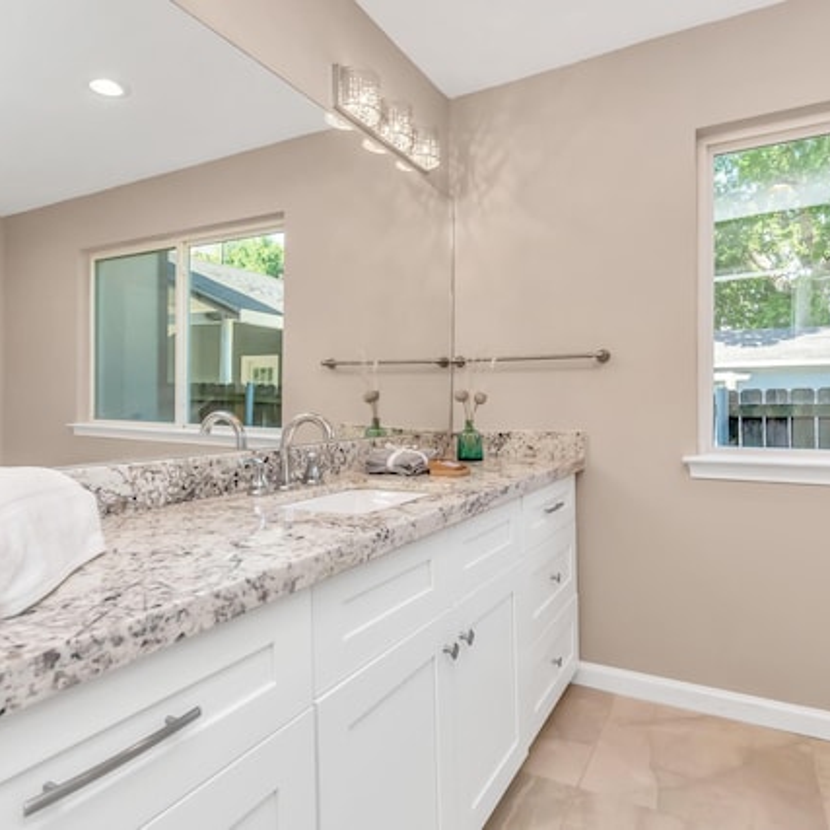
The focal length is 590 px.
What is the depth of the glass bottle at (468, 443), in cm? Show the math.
Endpoints: (470, 419), (470, 462)
Physical size ≈ 16.4 cm
Size in pixels = 462 - 419 = 43 px
Distance = focal length × physical size / size in pixels = 590 × 16.4 / 43 = 225.0 cm
